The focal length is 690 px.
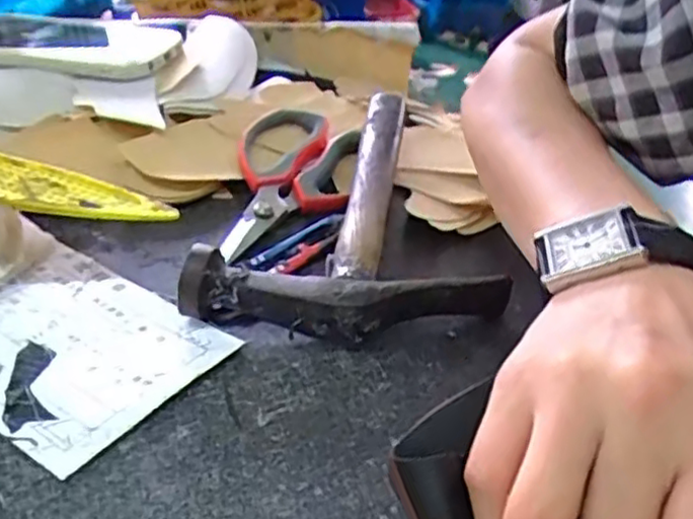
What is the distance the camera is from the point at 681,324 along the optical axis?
0.629 ft

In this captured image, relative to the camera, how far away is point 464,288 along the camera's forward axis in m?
0.32

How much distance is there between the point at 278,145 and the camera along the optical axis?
47.1 cm

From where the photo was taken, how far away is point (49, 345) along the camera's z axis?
296 millimetres

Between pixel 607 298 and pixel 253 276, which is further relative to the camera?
pixel 253 276

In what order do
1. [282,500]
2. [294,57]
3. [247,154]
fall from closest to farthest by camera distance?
[282,500] → [247,154] → [294,57]

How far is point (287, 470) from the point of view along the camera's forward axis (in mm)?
247

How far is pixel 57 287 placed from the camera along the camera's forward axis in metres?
0.33

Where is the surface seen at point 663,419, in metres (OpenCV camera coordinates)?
(0.078, 0.039, 0.169)

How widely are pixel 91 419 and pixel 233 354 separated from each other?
0.06m

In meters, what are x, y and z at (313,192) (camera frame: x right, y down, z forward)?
(-0.020, -0.041, 0.415)

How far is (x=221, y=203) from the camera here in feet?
1.39

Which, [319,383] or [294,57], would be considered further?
[294,57]

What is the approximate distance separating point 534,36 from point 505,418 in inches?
9.35

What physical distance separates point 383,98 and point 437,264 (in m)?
0.16

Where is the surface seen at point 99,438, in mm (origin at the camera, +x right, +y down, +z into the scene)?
(-90, 66, 253)

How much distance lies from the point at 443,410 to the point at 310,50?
52.2 centimetres

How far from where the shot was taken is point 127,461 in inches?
9.70

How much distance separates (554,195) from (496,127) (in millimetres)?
67

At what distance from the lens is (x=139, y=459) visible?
24.8 centimetres

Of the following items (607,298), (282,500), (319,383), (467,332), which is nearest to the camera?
(607,298)

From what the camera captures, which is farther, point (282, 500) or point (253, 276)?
point (253, 276)

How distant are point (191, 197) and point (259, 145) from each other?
0.07 meters
